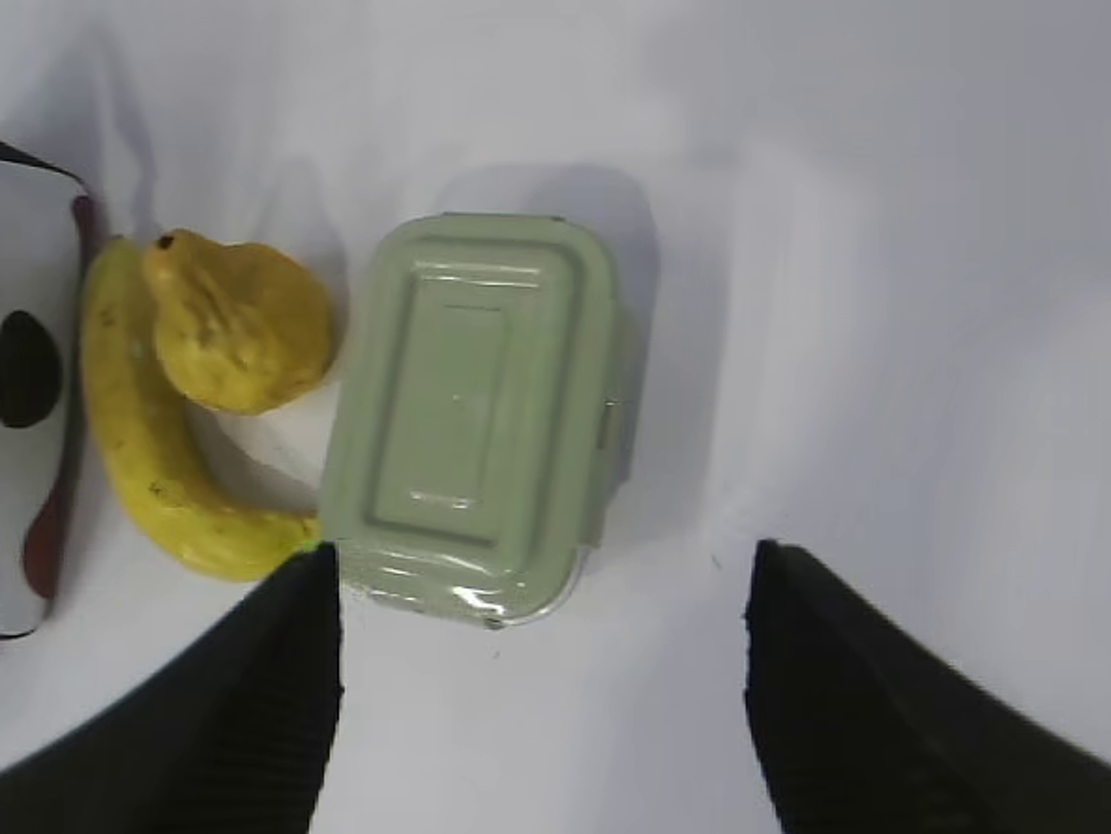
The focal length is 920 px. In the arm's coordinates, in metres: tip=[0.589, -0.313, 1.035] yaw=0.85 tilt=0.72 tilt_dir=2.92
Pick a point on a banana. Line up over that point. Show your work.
Banana: pixel (237, 542)
Where the gripper would land: (771, 593)
Error right in the image ~ -0.206 m
Error up in the image ~ 0.023 m
Image right, in the arm's axes = (cos(yaw), sin(yaw)) = (cos(0.85), sin(0.85)) = (0.660, 0.751)
Image up, in the arm's axes = (-sin(yaw), cos(yaw)) = (-0.751, 0.660)
Move = error right * image right + error up * image up = -0.206 * (0.660, 0.751) + 0.023 * (-0.751, 0.660) = (-0.153, -0.140) m
New position = tip + move = (0.589, -0.313) + (-0.153, -0.140) = (0.436, -0.453) m
Distance to move = sqrt((-0.153)**2 + (-0.140)**2) = 0.207 m
Lined up before moving (within 0.02 m)? 0.207 >= 0.02, so no
